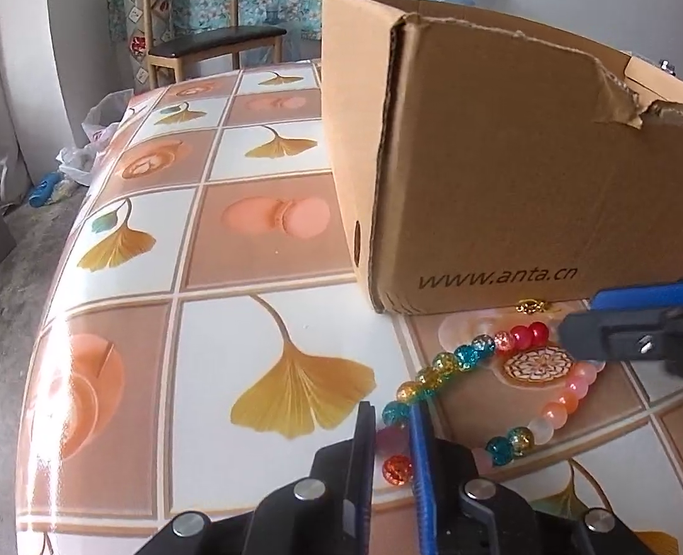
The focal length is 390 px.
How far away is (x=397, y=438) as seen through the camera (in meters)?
0.124

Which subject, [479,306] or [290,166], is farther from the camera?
[290,166]

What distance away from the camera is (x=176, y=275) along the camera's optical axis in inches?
7.44

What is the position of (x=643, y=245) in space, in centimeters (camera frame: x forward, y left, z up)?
(15.0, -14.9, 2.1)

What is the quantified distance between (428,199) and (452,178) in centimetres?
1.0

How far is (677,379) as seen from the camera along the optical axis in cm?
14.0

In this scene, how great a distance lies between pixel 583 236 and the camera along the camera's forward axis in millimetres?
143

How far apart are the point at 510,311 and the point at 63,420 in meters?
0.212

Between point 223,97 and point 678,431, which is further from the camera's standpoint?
point 223,97

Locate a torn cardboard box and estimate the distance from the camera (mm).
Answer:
(511, 183), 120 mm

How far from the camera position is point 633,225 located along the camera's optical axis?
0.459ft

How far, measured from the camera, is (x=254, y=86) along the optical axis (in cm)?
41.5

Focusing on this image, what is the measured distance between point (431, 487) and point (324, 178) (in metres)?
0.214

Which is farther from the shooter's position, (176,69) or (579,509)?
(176,69)

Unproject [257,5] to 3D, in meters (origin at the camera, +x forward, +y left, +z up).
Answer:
(1.474, 0.430, 1.289)

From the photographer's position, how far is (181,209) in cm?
23.2

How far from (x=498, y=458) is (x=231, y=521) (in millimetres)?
93

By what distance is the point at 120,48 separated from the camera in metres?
1.378
